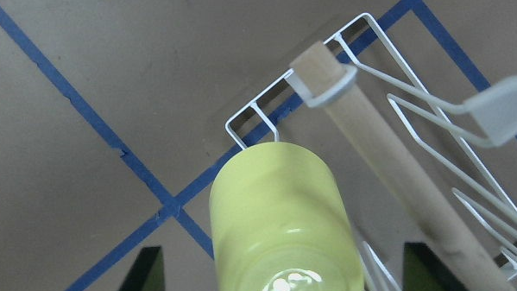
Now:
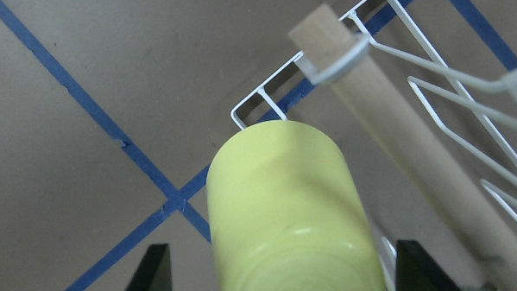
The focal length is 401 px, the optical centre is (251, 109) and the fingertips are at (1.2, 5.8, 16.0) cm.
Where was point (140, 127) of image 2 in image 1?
[138, 137]
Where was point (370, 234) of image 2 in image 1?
[352, 237]
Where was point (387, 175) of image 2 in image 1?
[368, 184]
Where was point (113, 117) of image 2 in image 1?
[113, 128]
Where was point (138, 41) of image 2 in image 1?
[139, 57]
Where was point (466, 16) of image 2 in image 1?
[440, 41]
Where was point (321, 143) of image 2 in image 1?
[310, 157]
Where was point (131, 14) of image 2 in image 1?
[133, 31]
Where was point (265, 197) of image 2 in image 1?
[261, 204]
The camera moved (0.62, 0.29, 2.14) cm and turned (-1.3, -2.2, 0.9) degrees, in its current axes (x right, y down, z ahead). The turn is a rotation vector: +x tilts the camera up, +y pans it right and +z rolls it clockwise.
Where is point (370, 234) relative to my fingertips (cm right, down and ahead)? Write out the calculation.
In image 1: (352, 237)
Lens distortion: small
With the camera's turn undone = (352, 237) rotated by (1.3, 2.2, -0.9) degrees = (370, 227)
Shift in y = 227 − 234 = -7 px, too small to triangulate
Depth by eye ≈ 14.7 cm
Right of the camera = (x − centre x) × depth ÷ focal length = (370 − 251) × 14.7 ÷ 401 = 4.4 cm
Down from the camera = (y − centre y) × depth ÷ focal length = (234 − 109) × 14.7 ÷ 401 = 4.6 cm
Offset = (right, down, depth) − fingertips = (4.4, 4.6, 14.7) − (1.2, 5.8, 16.0) = (3.2, -1.2, -1.3) cm
Is that point where the fingertips would close? maybe
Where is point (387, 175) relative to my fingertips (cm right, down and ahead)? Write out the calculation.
In image 1: (368, 184)
Lens distortion: small
With the camera's turn undone = (368, 184) rotated by (1.3, 2.2, -0.9) degrees = (386, 173)
Shift in y = 173 − 175 = -2 px, too small to triangulate
Depth by eye ≈ 28.3 cm
Right of the camera = (x − centre x) × depth ÷ focal length = (387 − 251) × 28.3 ÷ 401 = 9.6 cm
Down from the camera = (y − centre y) × depth ÷ focal length = (175 − 109) × 28.3 ÷ 401 = 4.7 cm
Offset = (right, down, depth) − fingertips = (9.6, 4.7, 28.3) − (1.2, 5.8, 16.0) = (8.4, -1.1, 12.3) cm
Is that point where the fingertips would close? no
